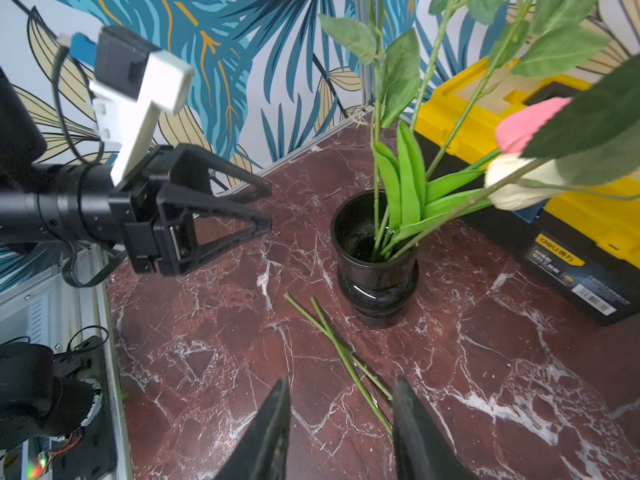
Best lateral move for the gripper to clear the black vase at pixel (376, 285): left.
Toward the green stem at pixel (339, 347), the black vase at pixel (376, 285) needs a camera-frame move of 4.0 cm to the left, 9.8 cm down and 9.4 cm forward.
